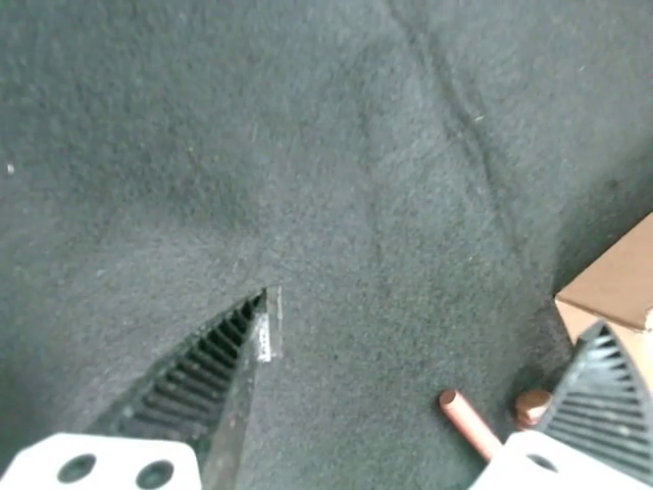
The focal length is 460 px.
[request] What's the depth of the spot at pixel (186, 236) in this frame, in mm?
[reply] Approximately 148 millimetres
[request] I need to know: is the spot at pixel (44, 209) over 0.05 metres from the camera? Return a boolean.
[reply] True
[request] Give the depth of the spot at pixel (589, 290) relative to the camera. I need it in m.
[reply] Approximately 0.195 metres
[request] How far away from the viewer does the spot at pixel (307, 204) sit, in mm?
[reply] Approximately 157 millimetres
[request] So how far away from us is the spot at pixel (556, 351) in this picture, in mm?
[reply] Approximately 202 millimetres
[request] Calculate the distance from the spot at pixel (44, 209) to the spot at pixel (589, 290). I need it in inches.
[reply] Approximately 8.1 inches
